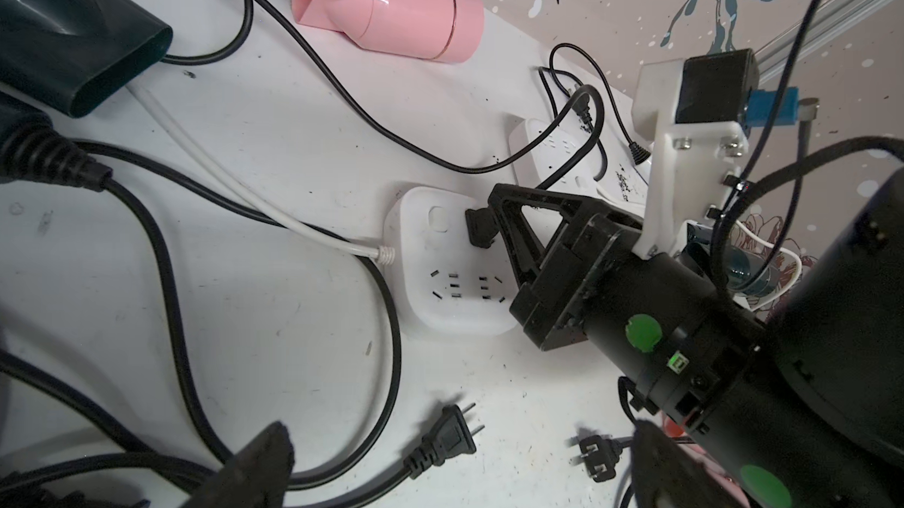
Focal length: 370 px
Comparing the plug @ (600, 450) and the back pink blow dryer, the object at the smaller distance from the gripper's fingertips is the plug.
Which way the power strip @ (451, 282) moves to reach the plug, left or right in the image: right.
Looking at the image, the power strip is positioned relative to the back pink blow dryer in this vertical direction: down.
